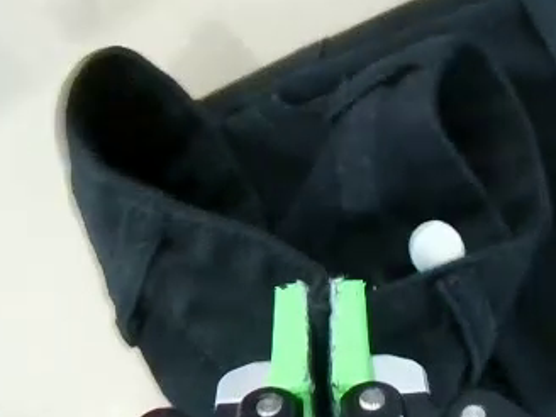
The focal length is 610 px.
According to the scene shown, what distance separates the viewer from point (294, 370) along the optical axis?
115 millimetres

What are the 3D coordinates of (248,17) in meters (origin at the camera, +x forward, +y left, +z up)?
(0.306, 0.016, 0.097)

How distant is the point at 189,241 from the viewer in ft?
0.568

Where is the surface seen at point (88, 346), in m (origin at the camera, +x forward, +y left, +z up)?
(0.379, 0.122, -0.089)

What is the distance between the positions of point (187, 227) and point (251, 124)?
0.253ft

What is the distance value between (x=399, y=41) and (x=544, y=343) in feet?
0.410

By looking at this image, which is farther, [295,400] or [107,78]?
[107,78]

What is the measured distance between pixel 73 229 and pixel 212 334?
0.697ft

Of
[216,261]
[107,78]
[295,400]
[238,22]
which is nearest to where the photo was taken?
[295,400]

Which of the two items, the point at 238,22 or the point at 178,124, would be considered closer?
the point at 178,124

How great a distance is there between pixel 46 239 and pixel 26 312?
0.191 ft

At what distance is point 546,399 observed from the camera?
212 mm

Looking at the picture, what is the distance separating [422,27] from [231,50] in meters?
0.122

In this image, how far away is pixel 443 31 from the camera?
21.4 cm

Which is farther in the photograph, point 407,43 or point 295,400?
point 407,43

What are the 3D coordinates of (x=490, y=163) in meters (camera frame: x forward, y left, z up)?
(0.190, -0.068, 0.014)

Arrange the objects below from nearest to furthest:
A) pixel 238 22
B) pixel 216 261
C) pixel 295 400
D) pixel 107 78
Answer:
pixel 295 400 → pixel 216 261 → pixel 107 78 → pixel 238 22

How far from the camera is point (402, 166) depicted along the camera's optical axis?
184 mm

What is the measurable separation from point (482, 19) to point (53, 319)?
0.316 meters

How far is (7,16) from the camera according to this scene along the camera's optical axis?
0.348m

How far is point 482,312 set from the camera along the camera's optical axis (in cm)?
16.0

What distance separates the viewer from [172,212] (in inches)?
6.77

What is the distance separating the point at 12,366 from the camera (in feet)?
1.328
